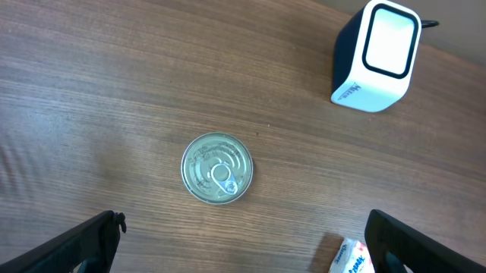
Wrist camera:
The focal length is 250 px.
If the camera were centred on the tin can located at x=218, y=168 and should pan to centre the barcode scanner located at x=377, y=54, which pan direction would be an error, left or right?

left

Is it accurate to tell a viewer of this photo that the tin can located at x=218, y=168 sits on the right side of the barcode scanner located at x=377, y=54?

no

